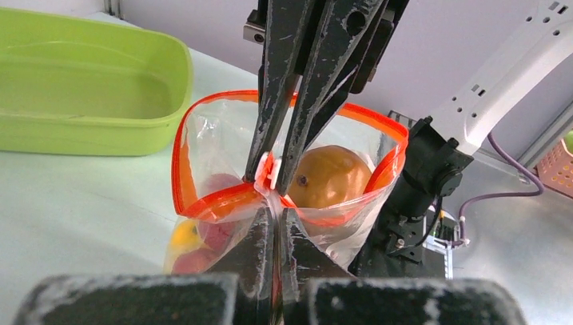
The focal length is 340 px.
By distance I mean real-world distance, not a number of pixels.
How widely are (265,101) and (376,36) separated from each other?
6.6 centimetres

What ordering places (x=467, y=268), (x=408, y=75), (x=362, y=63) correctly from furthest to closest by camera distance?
(x=408, y=75) → (x=467, y=268) → (x=362, y=63)

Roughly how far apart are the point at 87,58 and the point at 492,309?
0.71 m

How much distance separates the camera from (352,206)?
0.529ft

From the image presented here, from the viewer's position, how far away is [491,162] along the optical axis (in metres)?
0.72

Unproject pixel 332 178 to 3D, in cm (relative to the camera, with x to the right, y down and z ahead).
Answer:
(2.6, 0.9, 20.0)

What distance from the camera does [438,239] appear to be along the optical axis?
511 millimetres

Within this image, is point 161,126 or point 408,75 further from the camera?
point 408,75

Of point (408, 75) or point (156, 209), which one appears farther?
point (408, 75)

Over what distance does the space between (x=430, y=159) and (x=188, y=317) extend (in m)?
0.45

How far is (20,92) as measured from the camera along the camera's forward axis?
20.61 inches

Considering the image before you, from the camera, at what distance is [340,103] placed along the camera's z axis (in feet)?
0.64

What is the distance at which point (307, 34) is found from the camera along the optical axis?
14.4cm

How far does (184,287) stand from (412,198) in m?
0.49

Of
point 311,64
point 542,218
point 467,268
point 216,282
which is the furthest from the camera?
point 542,218

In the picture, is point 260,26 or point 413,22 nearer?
point 260,26

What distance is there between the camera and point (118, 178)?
17.72 inches

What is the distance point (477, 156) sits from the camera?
2.384 feet

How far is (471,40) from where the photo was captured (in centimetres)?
65.5

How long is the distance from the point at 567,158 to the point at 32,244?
2.882 ft

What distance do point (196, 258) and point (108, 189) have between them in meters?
0.32

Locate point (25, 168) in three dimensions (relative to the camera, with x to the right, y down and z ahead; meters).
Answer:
(-0.327, 0.008, 0.424)

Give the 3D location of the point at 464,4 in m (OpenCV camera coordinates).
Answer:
(0.322, -0.285, 0.628)
